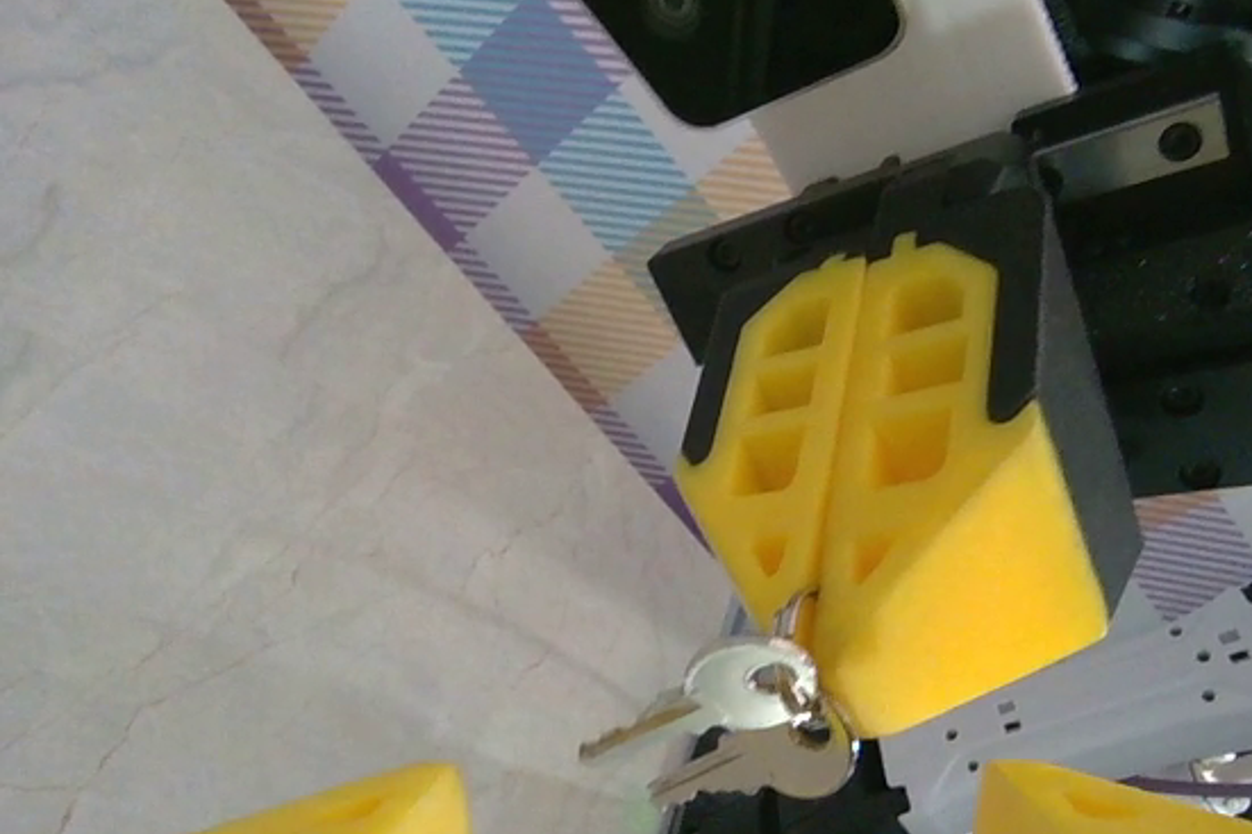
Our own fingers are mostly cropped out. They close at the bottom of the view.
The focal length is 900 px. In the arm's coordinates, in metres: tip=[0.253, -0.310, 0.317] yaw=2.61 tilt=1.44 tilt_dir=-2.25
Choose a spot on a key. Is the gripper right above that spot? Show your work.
Key: pixel (730, 689)
Going straight down, the gripper lands: below the picture
Offset right in the picture ~ -0.002 m
Offset up in the picture ~ 0.013 m
Picture right, in the arm's axes = (cos(yaw), sin(yaw)) = (cos(2.61), sin(2.61)) = (-0.862, 0.507)
Picture up, in the arm's axes = (-sin(yaw), cos(yaw)) = (-0.507, -0.862)
Move = offset right * picture right + offset up * picture up = -0.002 * (-0.862, 0.507) + 0.013 * (-0.507, -0.862) = (-0.005, -0.012) m
New position = tip + move = (0.253, -0.310) + (-0.005, -0.012) = (0.248, -0.322) m
Distance to move = sqrt((-0.005)**2 + (-0.012)**2) = 0.013 m
Lined up (within 0.02 m)? 0.013 < 0.02, so yes
